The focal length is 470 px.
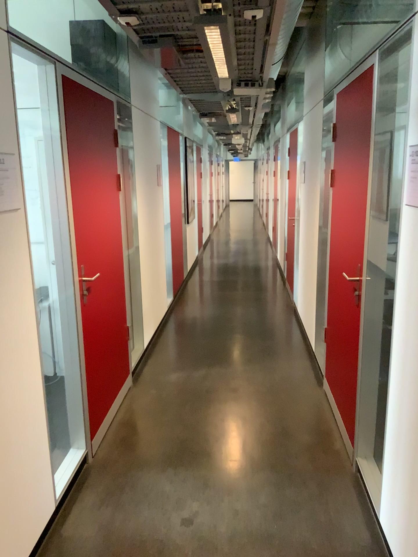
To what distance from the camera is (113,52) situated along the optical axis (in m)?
3.67

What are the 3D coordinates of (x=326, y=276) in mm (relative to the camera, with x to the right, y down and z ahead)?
(884, 30, 3477)

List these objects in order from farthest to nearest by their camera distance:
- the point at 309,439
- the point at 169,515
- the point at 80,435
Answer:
the point at 309,439 → the point at 80,435 → the point at 169,515

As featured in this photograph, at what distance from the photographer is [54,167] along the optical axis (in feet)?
7.62

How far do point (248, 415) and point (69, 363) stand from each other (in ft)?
4.29

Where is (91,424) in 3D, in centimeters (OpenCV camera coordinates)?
(-71, 92, 282)

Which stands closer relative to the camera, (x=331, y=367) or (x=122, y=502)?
(x=122, y=502)

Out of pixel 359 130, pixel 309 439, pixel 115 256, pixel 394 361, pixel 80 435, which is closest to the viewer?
pixel 394 361

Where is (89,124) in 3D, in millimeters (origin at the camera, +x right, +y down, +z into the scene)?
(-686, -856, 2689)

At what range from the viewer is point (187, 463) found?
2.66 meters

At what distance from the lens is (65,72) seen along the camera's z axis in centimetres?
236

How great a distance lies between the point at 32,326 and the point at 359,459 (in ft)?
5.94

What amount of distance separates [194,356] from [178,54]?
2488mm

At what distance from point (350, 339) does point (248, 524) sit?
112 centimetres

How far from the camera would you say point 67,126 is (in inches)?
93.9

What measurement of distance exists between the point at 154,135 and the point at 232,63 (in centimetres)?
188

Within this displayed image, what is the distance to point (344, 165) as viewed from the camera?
105 inches

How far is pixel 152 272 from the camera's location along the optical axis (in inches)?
181

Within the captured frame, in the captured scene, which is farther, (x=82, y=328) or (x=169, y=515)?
(x=82, y=328)

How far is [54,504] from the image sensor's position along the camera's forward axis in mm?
2238

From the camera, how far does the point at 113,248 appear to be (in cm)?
325

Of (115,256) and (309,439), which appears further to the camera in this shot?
(115,256)

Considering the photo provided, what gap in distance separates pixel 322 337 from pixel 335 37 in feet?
7.29
